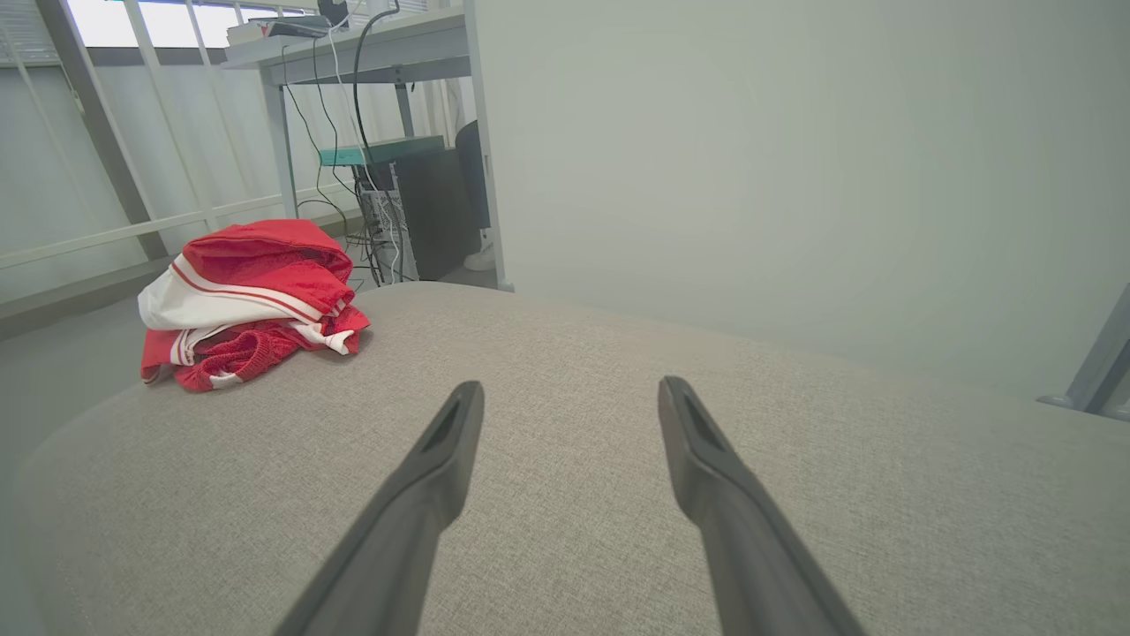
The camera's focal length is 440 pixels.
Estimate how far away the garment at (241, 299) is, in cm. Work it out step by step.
Physical span ≈ 14.4 cm
Opposite edges: (223, 230), (261, 372)
Apparent span = √((261 - 223)² + (372 - 230)²) = 147 px
Depth = focal length × physical span / apparent span = 440 × 14.4 / 147 = 43.1 cm
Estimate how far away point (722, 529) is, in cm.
7.2
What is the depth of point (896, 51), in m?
0.504
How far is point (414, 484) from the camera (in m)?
0.076
